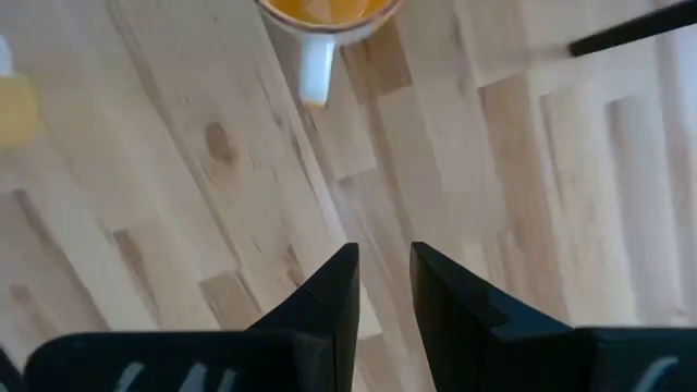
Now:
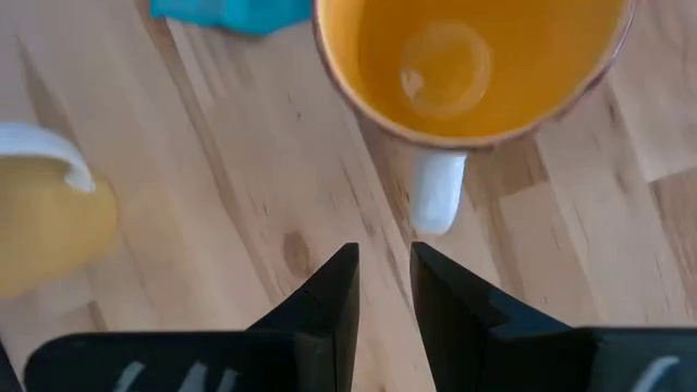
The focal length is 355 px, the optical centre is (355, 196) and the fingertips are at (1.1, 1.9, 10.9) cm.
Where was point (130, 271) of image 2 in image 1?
[57, 160]
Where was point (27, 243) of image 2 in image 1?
out of view
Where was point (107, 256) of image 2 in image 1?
[29, 144]
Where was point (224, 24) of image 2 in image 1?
out of view
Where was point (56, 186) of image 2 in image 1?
out of view
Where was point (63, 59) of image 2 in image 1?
out of view
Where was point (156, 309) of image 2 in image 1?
[88, 199]
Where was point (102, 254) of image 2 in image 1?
[25, 142]
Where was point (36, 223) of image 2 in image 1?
out of view
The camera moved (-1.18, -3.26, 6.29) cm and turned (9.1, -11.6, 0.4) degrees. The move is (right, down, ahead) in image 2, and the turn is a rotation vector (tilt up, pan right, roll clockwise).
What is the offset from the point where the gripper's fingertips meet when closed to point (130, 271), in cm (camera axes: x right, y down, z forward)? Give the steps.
In image 1: (57, 160)
Lens distortion: small
Without the rotation = (57, 160) rotated by (-9.1, 11.6, -0.4) degrees = (164, 219)
Shift in y = 219 - 271 = -52 px
Pixels from centre = 219 - 196 = 23 px
Depth = (focal length * move down - pixels from centre * move ahead) / shift = (355 * (-3.26) - 23 * 6.29) / (-52) = (-1157.3 - 144.67) / (-52) = -1301.97 / (-52) = 25.0 cm
Right of the camera ≈ -16.1 cm
Down from the camera ≈ 5.4 cm
From the fingertips = (right, down, depth) - fingertips = (-16.1, 5.4, 25.0) - (1.1, 1.9, 10.9) = (-17.2, 3.5, 14.1) cm
Between the fingers? no
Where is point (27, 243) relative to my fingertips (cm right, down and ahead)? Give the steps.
In image 1: out of view, so can't triangulate
Depth by eye ≈ 18.5 cm
Right of the camera ≈ -17.4 cm
Down from the camera ≈ 2.5 cm
From the fingertips = (right, down, depth) - fingertips = (-17.4, 2.5, 18.5) - (1.1, 1.9, 10.9) = (-18.5, 0.6, 7.6) cm
Between the fingers? no
